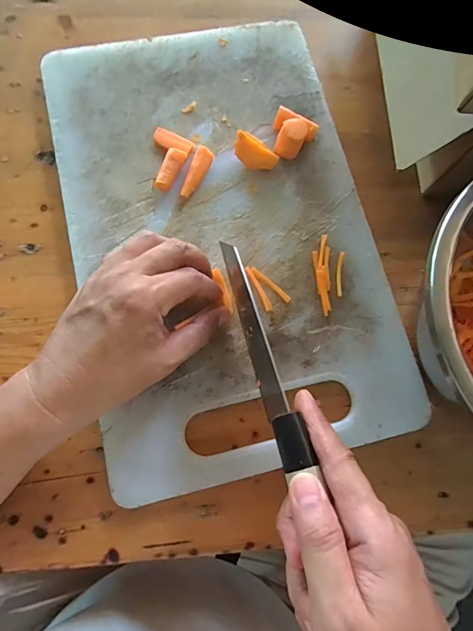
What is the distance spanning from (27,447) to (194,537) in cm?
13.6

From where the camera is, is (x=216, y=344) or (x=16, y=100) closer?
(x=216, y=344)

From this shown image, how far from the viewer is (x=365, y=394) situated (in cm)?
31.4

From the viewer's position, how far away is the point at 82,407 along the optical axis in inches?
9.54

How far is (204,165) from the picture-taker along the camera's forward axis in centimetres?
33.9

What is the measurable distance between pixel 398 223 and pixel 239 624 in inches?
14.26

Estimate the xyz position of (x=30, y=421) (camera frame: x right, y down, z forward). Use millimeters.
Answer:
(-121, 63, 235)

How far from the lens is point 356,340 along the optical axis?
0.323 m

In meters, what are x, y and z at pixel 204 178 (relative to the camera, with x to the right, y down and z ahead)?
(-0.027, -0.119, 0.347)

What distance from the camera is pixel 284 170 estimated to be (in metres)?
0.358

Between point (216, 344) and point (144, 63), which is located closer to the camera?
point (216, 344)

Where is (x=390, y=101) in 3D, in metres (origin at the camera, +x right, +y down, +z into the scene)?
(0.139, -0.193, 0.360)

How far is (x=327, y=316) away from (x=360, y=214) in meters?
0.099

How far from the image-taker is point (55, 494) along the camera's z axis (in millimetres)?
290

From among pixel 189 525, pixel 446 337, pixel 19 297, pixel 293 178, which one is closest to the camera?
pixel 446 337

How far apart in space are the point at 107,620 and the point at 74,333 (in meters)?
0.228

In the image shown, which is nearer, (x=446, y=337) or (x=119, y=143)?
(x=446, y=337)

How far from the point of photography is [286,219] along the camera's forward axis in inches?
13.61

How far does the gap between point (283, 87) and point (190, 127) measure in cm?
9.9

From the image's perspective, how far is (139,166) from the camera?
0.348 metres

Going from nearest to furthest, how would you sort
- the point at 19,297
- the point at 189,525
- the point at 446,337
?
the point at 446,337 → the point at 189,525 → the point at 19,297

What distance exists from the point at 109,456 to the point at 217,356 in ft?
0.350

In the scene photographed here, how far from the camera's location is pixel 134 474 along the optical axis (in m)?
0.287
